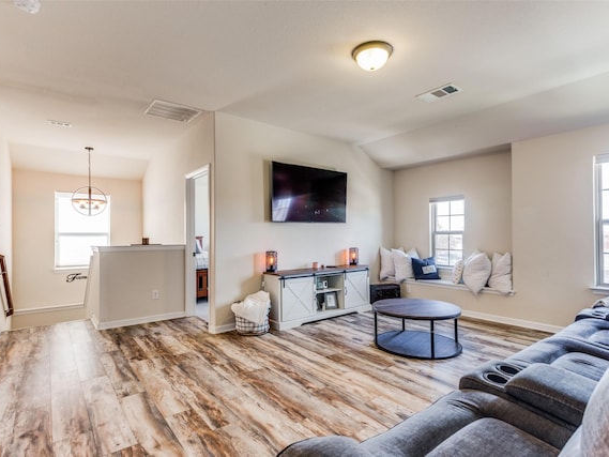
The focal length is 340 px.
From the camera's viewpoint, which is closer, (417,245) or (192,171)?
(192,171)

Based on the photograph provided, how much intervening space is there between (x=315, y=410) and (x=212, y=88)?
310 cm

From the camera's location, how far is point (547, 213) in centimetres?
409

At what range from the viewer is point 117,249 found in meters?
4.51

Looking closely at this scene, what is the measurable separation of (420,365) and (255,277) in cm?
231

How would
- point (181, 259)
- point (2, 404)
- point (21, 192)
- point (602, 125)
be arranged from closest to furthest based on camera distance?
point (2, 404), point (602, 125), point (181, 259), point (21, 192)

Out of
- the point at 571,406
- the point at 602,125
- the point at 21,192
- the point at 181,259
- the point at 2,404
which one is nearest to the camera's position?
the point at 571,406

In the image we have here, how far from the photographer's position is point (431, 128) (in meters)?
4.67

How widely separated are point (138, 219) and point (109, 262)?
3.08 m

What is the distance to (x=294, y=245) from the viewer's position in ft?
16.1

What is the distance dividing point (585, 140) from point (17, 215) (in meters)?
8.64

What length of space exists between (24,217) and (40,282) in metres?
1.19

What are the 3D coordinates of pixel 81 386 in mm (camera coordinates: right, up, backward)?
(-1793, -1277, -2761)

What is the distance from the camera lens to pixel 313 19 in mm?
2361

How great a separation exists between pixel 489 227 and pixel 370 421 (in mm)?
3823

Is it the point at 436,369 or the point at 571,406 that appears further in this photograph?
the point at 436,369

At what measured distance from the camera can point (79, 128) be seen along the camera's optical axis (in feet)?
15.5

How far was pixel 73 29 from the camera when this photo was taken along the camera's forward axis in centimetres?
247

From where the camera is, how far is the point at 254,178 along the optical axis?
4.52 metres

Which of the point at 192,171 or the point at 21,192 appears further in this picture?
the point at 21,192

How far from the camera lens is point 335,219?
17.3 feet

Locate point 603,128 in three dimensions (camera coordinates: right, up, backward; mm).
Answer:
(3313, 1104, -3713)

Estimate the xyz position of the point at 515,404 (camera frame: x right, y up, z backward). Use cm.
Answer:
(83, -69, -132)
